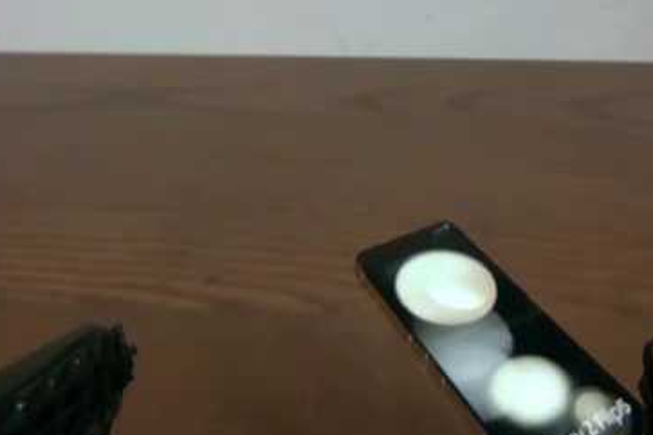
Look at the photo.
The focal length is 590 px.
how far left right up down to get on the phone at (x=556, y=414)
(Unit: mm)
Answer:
75 right, 144 down
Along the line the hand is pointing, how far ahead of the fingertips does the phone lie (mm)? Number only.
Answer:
110
